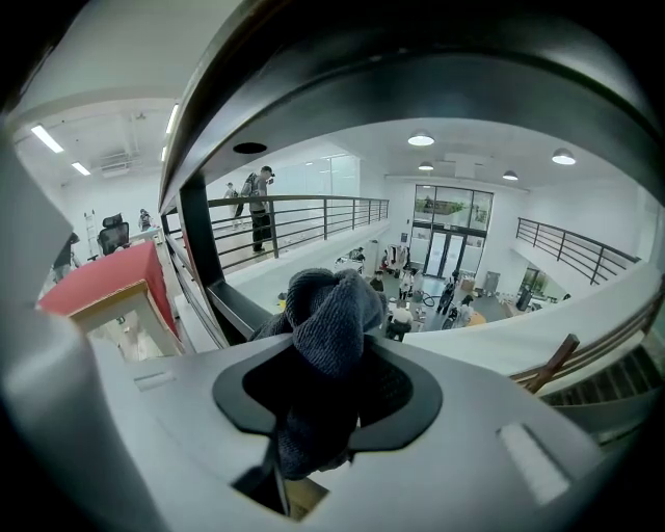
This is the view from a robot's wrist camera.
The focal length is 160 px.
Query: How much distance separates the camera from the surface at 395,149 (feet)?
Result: 15.8 feet
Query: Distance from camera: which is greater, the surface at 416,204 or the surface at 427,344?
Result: the surface at 416,204
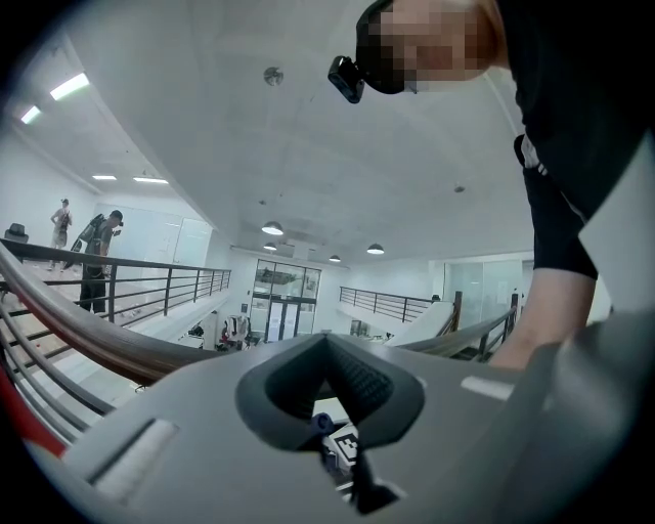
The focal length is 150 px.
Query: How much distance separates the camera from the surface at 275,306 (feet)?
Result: 23.7 feet
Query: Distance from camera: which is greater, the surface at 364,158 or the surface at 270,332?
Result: the surface at 270,332
